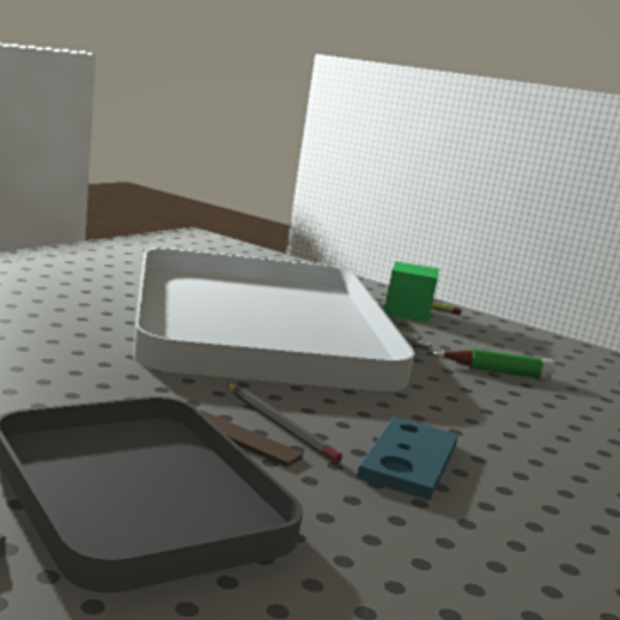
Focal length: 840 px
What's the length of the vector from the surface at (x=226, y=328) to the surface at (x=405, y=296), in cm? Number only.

20.8

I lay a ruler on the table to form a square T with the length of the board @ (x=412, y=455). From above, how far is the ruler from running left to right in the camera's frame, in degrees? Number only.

16

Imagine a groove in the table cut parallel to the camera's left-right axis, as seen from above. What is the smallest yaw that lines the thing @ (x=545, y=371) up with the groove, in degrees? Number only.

0

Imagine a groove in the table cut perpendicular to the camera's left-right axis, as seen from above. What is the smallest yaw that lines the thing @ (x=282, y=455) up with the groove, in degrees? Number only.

61

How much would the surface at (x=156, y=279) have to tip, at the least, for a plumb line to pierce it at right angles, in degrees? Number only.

1

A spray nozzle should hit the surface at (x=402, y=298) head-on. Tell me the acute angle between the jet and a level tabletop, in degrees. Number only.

0

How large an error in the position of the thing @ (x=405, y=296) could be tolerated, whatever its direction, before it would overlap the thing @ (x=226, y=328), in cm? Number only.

2.4

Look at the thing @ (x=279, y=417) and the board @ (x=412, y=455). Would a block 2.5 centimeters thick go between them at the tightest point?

nope

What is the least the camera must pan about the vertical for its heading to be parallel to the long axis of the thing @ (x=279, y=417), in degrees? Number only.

42

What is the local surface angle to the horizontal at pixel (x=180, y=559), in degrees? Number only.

90

